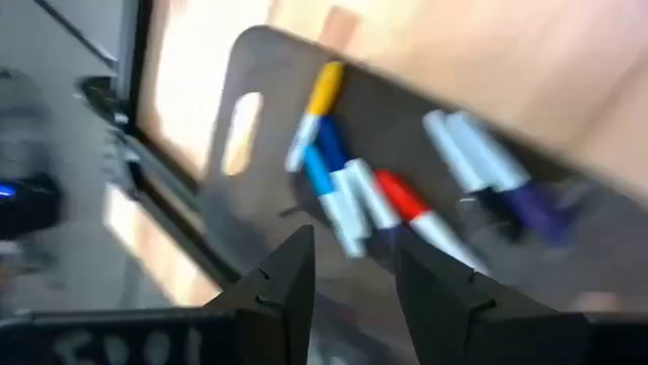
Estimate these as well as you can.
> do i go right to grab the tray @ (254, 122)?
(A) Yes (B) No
(B)
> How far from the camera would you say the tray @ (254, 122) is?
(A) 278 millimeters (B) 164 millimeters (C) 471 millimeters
(A)
